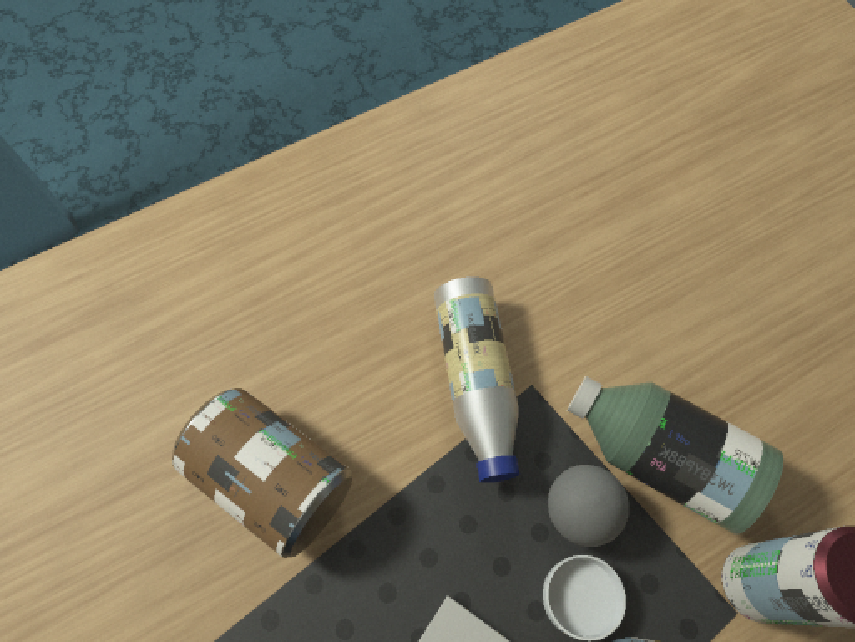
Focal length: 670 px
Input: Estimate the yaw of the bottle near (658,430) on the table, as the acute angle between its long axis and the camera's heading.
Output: ~59 degrees.
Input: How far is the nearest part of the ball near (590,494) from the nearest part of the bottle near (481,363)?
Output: ~24 mm.
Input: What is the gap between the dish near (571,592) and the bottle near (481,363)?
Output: ~66 mm.
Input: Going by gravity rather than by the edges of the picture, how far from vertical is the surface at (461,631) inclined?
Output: ~90 degrees.
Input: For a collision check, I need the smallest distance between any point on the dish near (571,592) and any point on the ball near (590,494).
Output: ~6 mm.
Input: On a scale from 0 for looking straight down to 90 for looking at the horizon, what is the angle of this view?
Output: ~23 degrees.
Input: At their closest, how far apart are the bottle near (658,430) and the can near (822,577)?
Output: ~12 mm.
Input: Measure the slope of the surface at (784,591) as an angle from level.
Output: ~90 degrees.
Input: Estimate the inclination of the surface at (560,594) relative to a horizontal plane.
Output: ~0 degrees.
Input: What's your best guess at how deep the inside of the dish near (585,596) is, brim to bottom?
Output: ~15 mm.
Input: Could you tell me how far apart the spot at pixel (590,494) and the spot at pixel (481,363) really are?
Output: ~120 mm.
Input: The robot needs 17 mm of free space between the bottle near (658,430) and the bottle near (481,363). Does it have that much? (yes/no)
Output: Yes.
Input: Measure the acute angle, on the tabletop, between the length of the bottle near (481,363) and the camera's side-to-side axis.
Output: ~81 degrees.
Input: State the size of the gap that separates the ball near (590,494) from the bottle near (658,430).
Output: ~7 mm.
